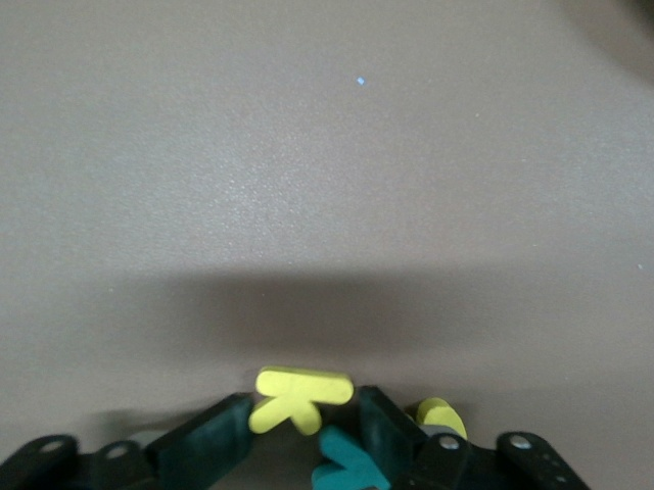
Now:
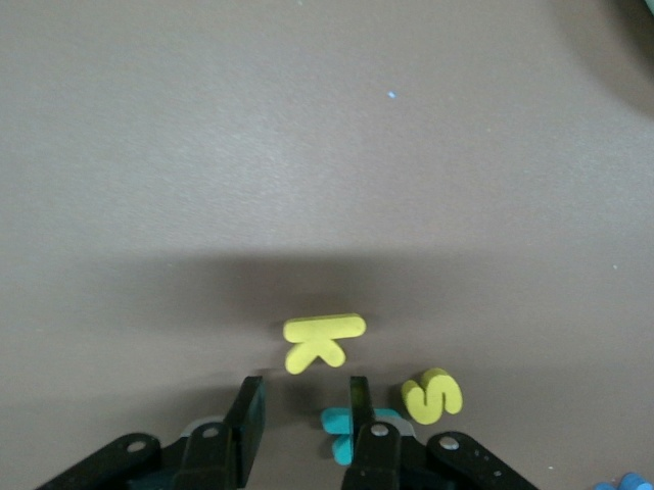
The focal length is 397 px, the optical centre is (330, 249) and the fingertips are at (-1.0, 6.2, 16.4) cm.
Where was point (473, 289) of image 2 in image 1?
[472, 301]
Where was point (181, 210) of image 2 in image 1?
[121, 226]
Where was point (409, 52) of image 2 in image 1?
[378, 32]
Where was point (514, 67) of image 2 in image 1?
[502, 42]
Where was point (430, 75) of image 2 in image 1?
[405, 56]
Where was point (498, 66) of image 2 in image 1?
[483, 42]
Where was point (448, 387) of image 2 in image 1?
[449, 420]
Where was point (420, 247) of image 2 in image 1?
[405, 255]
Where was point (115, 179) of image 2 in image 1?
[44, 193]
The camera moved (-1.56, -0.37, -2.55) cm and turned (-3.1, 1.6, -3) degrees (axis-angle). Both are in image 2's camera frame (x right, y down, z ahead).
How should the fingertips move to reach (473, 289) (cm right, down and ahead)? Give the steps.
Match in image 1: (472, 301)
Lens distortion: small
With the camera's turn undone = (472, 301) rotated by (3.1, -1.6, 3) degrees = (457, 286)
Disparity in x = 457 - 473 = -16 px
Pixels from centre = 457 - 330 = 127 px
Depth = (focal length * move right - pixels from centre * move ahead) / disparity = (397 * (-1.56) - 127 * (-2.55)) / (-16) = (-619.32 - (-323.85)) / (-16) = -295.47 / (-16) = 18.5 cm
Right of the camera = (x - centre x) * depth / focal length = (473 - 330) * 18.5 / 397 = 6.7 cm
Down from the camera = (y - centre y) * depth / focal length = (289 - 249) * 18.5 / 397 = 1.9 cm
From the fingertips = (right, down, depth) - fingertips = (6.7, 1.9, 18.5) - (-1.0, 6.2, 16.4) = (7.7, -4.3, 2.1) cm
If I closed now, would that point be between the fingertips? no
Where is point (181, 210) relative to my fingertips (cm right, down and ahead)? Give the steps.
Match in image 1: (121, 226)
Lens distortion: small
With the camera's turn undone = (121, 226) rotated by (3.1, -1.6, 3) degrees = (108, 192)
Disparity in x = 108 - 181 = -73 px
Pixels from centre = 108 - 330 = -222 px
Depth = (focal length * move right - pixels from centre * move ahead) / disparity = (397 * (-1.56) - (-222) * (-2.55)) / (-73) = (-619.32 - 566.1) / (-73) = -1185.42 / (-73) = 16.2 cm
Right of the camera = (x - centre x) * depth / focal length = (181 - 330) * 16.2 / 397 = -6.1 cm
Down from the camera = (y - centre y) * depth / focal length = (210 - 249) * 16.2 / 397 = -1.6 cm
From the fingertips = (right, down, depth) - fingertips = (-6.1, -1.6, 16.2) - (-1.0, 6.2, 16.4) = (-5.1, -7.8, -0.2) cm
If I closed now, would that point be between the fingertips? no
